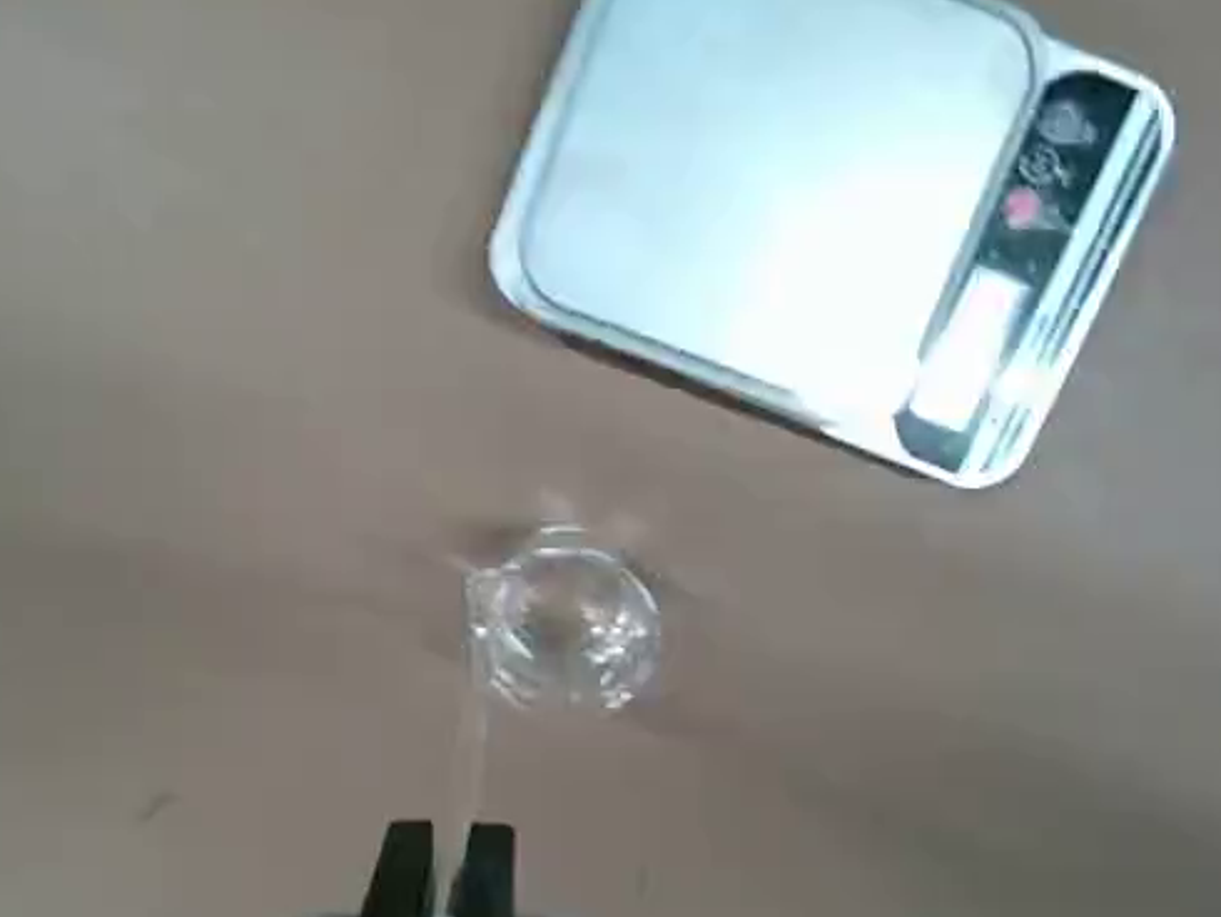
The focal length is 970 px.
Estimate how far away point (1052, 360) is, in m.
0.337
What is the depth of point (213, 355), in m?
0.369
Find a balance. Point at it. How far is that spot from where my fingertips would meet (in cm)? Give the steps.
Where the fingertips would meet: pixel (453, 875), depth ≈ 15.6 cm
Balance: pixel (826, 200), depth ≈ 31.8 cm
Forward = object depth - fingertip depth = 31.8 - 15.6 = 16.2 cm
Right of the fingertips ≈ 11.4 cm
Down from the fingertips ≈ -17.0 cm
Total distance = sqrt(forward^2 + right^2 + down^2) = sqrt(16.2^2 + 11.4^2 + (-17.0)^2) = 26.1 cm
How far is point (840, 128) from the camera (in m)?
0.314
